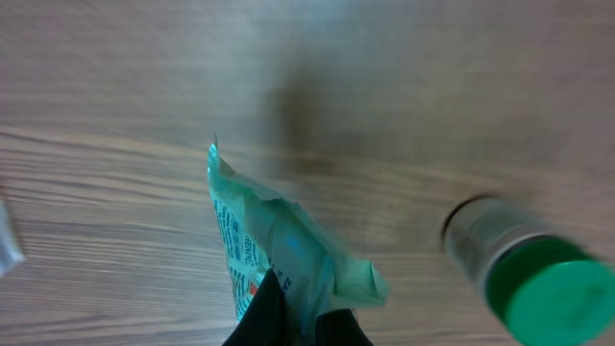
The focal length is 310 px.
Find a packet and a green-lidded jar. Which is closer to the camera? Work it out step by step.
Packet: at (317, 275), depth: about 7.4 cm
Green-lidded jar: at (545, 284), depth: about 16.9 cm
Depths: 7.4 < 16.9
Closer to the camera: packet
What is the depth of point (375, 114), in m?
0.22
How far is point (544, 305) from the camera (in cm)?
17.3
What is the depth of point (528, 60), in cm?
20.8
